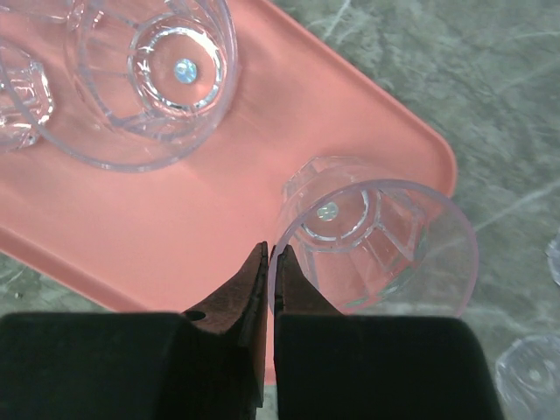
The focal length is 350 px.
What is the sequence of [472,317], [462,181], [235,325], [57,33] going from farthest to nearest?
1. [472,317]
2. [462,181]
3. [57,33]
4. [235,325]

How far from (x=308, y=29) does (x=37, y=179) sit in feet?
0.640

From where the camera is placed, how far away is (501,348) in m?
0.272

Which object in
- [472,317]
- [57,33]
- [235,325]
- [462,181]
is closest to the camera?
[235,325]

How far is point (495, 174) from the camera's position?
22.8 cm

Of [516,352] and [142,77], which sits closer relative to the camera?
[142,77]

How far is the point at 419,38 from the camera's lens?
20.2 centimetres

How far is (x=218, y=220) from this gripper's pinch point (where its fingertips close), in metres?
0.091

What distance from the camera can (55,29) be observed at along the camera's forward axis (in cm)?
19.4

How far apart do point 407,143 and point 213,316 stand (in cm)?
18.2

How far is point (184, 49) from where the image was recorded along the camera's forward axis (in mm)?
198

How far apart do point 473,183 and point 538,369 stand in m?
0.177

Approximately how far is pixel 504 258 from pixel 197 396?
0.266 m

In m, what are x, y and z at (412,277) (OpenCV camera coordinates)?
(0.083, 0.046, 0.228)

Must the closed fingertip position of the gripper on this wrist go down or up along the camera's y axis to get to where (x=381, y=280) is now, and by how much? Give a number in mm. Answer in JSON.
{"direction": "down", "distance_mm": 29}

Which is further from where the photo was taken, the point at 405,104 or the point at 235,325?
the point at 405,104

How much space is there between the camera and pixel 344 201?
0.215 meters

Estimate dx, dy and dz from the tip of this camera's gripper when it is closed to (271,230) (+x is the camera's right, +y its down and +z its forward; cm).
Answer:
(-0.5, -0.3, 8.4)

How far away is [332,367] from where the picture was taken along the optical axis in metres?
0.031

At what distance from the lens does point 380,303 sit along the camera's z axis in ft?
0.759

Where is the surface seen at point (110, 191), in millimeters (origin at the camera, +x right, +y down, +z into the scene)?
(-115, -11, 223)

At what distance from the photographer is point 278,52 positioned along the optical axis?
7.84 inches

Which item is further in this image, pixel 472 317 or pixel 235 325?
pixel 472 317

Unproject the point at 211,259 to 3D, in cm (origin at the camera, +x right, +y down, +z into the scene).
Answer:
(-5.2, 3.5, 23.9)

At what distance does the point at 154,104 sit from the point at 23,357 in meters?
0.200

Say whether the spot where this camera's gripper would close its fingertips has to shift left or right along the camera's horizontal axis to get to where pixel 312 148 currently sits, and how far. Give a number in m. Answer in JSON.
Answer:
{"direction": "right", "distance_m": 0.022}

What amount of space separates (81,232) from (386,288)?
208mm
